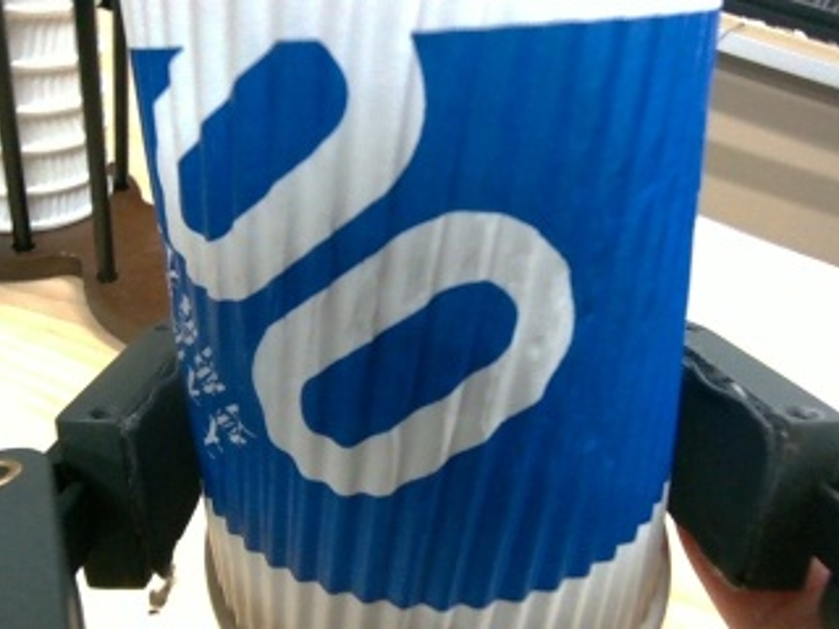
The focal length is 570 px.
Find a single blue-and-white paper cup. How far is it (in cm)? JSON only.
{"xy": [423, 302], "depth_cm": 4.9}
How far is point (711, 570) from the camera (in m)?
0.076
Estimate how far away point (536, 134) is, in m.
0.045
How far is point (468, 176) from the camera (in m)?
0.046
